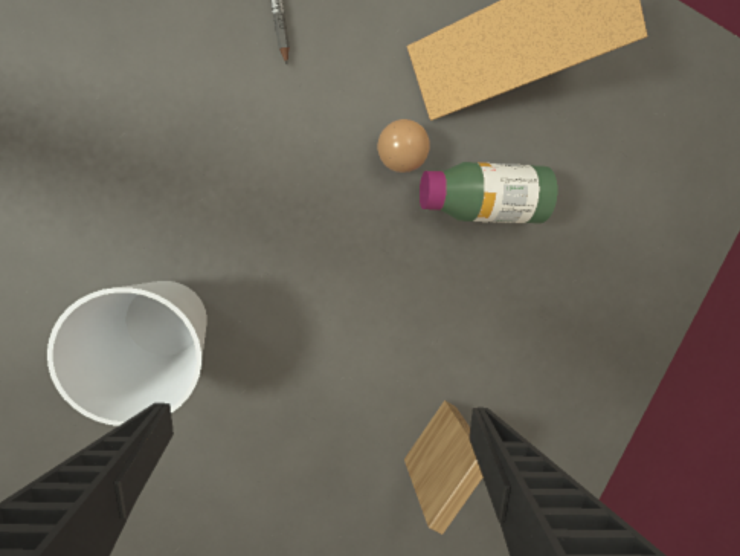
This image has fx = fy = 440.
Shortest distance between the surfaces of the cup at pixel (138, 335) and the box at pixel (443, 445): 8 inches
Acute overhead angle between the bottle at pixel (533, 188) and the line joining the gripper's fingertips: 1°
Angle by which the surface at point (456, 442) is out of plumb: 0°
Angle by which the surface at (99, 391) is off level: 80°
